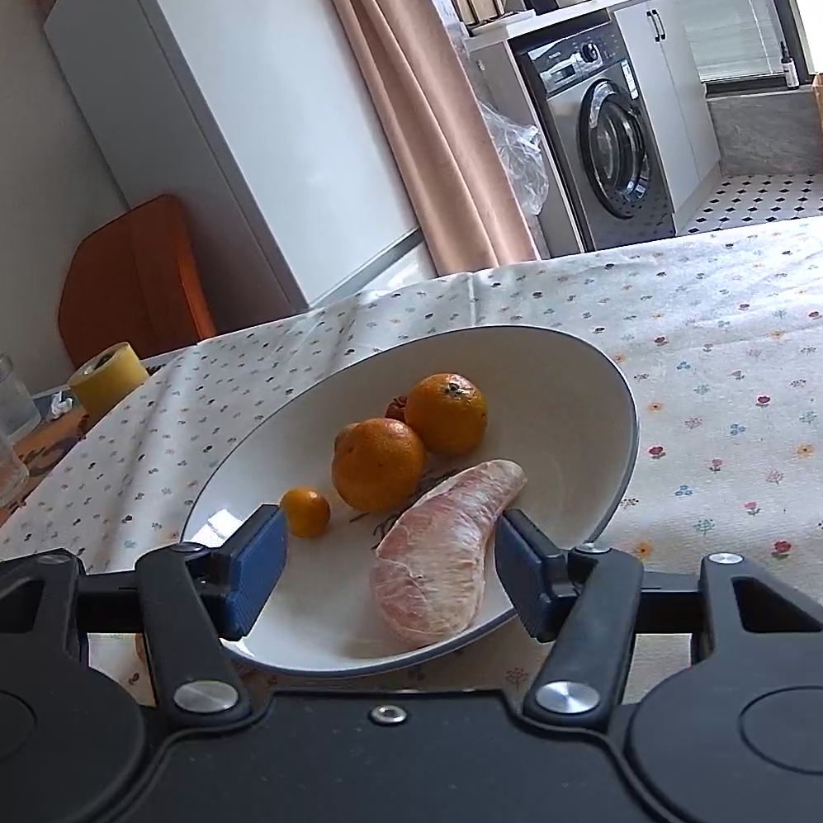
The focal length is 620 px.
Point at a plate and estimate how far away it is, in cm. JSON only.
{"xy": [560, 402], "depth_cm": 26.3}
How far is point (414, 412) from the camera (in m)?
0.28
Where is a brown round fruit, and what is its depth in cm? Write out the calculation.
Location: (445, 405)
Opposite edges: (422, 380), (475, 447)
Apparent size = √((475 - 422)² + (447 - 380)²) = 85 px
Actual size ≈ 3.9 cm
Depth = focal length × actual size / apparent size = 620 × 3.9 / 85 = 28.4 cm
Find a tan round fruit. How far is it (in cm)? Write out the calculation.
Location: (376, 454)
Opposite edges: (378, 418), (378, 512)
Apparent size = 512 - 418 = 94 px
Actual size ≈ 4.1 cm
Depth = focal length × actual size / apparent size = 620 × 4.1 / 94 = 27.0 cm
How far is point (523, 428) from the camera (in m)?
0.27
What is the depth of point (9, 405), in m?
0.65
